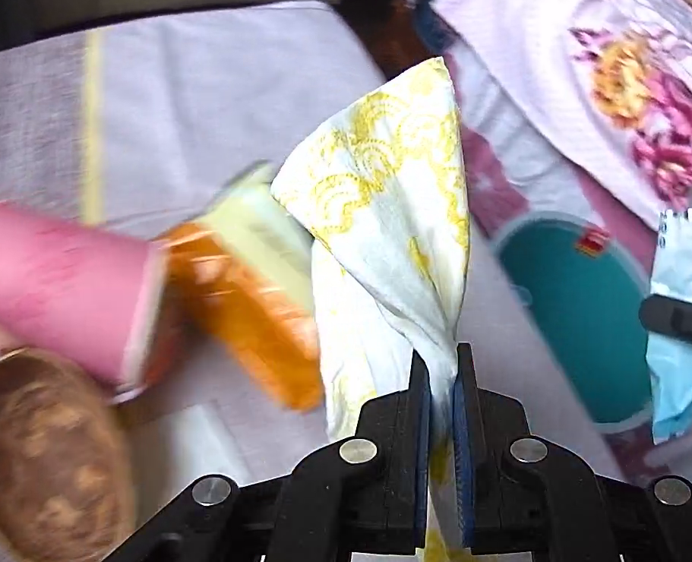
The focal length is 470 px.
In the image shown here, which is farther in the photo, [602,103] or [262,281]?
[602,103]

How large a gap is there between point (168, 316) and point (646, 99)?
53.4 cm

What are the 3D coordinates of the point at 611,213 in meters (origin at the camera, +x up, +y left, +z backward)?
(0.081, -0.324, -0.504)

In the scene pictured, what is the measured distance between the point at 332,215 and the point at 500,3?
638 millimetres

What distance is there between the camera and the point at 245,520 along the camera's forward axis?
72 mm

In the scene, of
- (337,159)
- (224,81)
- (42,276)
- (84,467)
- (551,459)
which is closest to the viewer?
(551,459)

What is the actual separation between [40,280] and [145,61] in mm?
253

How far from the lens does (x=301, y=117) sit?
340 millimetres

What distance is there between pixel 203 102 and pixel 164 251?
18.6cm

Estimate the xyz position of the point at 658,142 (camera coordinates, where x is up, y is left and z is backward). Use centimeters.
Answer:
(15.4, -34.6, -42.0)

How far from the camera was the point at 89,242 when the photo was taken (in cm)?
17.1

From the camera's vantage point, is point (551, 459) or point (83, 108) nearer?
point (551, 459)

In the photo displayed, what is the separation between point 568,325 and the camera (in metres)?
0.529

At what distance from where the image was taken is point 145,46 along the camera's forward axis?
1.107ft

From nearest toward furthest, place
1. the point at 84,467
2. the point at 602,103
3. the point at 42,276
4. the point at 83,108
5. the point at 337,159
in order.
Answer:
the point at 337,159
the point at 42,276
the point at 84,467
the point at 83,108
the point at 602,103

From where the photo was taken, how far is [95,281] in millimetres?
164

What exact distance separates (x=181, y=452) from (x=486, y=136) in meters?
0.640

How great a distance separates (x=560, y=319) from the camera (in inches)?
21.12

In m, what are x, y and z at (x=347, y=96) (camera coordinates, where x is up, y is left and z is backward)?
(0.151, 0.002, -0.365)

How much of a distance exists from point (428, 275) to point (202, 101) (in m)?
0.286

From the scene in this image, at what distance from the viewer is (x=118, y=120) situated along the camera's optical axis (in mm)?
297

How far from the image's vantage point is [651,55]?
0.461m
